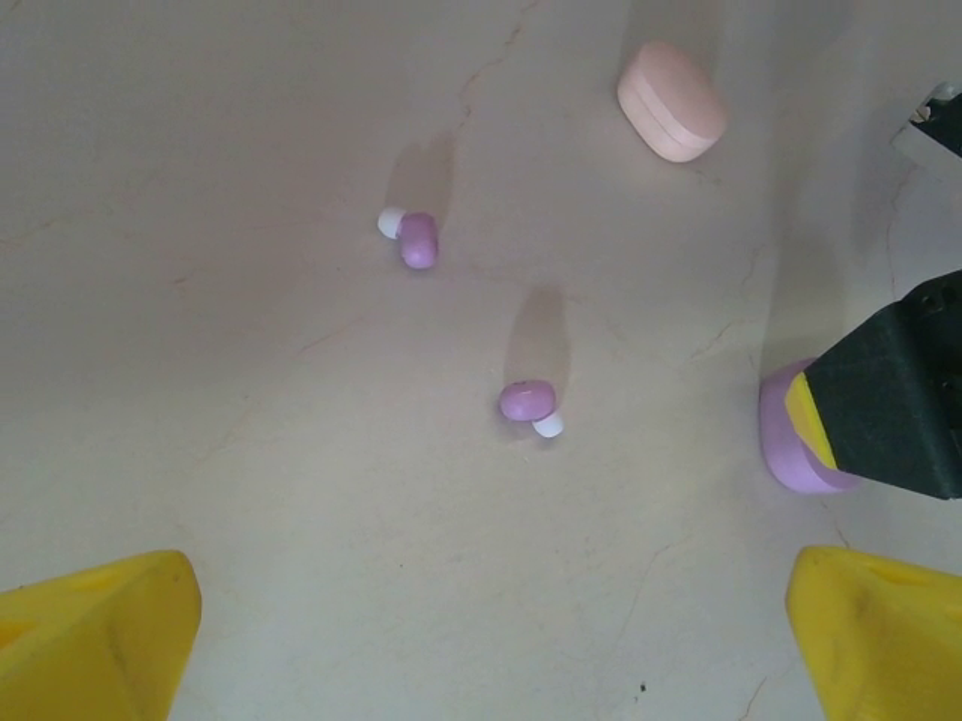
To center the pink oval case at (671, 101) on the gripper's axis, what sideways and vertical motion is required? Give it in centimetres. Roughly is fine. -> right 9 centimetres, up 6 centimetres
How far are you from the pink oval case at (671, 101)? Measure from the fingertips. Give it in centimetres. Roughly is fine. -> 26 centimetres
